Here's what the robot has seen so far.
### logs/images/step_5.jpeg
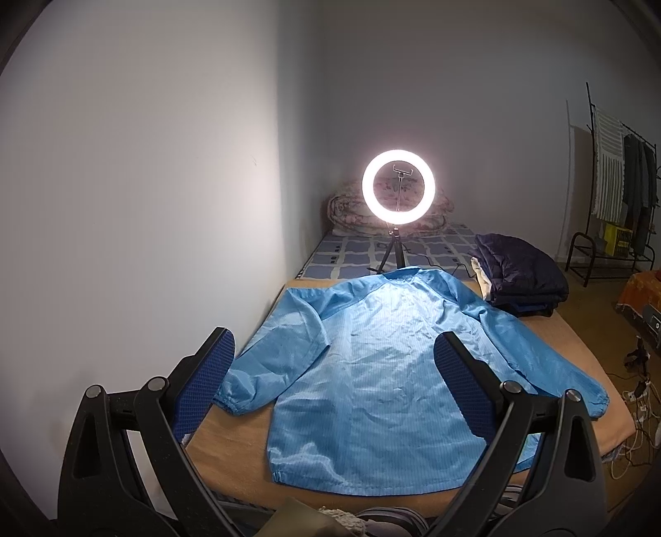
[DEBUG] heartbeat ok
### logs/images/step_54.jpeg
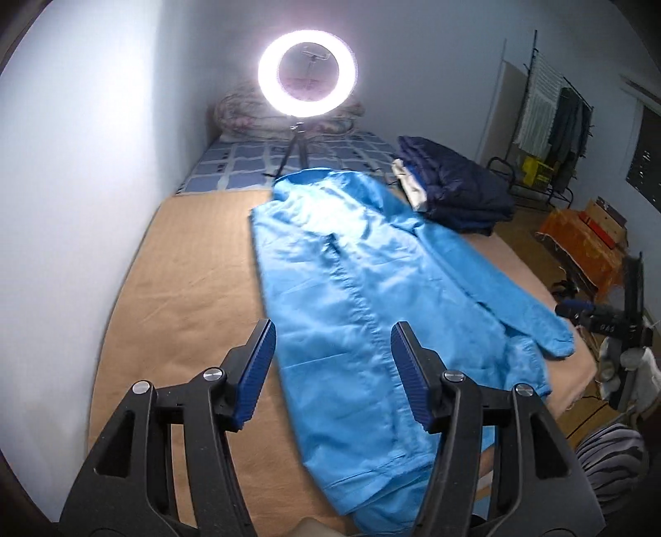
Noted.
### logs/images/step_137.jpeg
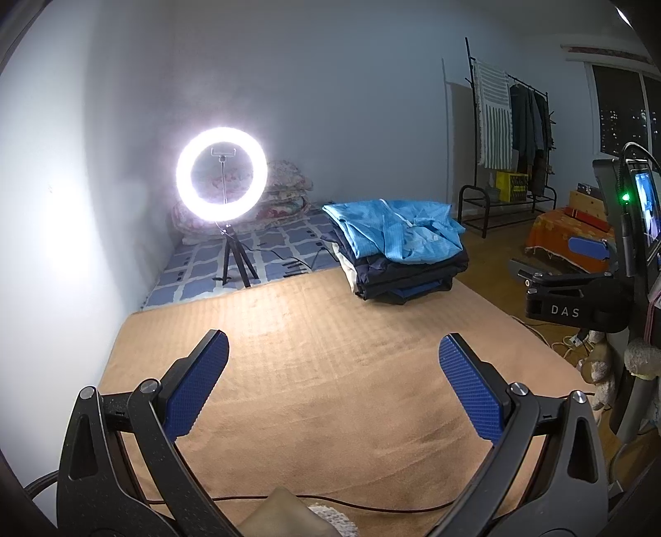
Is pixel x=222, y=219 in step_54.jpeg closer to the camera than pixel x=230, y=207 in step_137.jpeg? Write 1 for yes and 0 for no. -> 1
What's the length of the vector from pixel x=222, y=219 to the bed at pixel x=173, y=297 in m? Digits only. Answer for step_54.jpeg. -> 0.239
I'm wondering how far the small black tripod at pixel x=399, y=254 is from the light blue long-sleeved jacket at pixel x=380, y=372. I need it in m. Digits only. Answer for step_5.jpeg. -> 0.510
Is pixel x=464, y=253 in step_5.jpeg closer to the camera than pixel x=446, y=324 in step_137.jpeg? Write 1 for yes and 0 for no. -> 0
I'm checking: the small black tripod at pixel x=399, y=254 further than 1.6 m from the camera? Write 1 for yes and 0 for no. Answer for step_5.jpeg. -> 0
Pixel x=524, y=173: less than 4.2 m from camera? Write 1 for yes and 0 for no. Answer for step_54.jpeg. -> 1
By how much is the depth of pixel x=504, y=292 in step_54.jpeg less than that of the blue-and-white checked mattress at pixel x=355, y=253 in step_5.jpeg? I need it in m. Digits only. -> 0.751
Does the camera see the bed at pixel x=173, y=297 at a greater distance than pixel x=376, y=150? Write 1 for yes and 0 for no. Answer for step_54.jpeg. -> 0
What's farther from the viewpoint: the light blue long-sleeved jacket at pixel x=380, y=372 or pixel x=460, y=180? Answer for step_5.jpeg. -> pixel x=460, y=180
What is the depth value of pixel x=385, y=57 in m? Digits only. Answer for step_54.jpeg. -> 1.270
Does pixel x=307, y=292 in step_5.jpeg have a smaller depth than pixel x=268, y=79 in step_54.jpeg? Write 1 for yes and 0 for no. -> 0
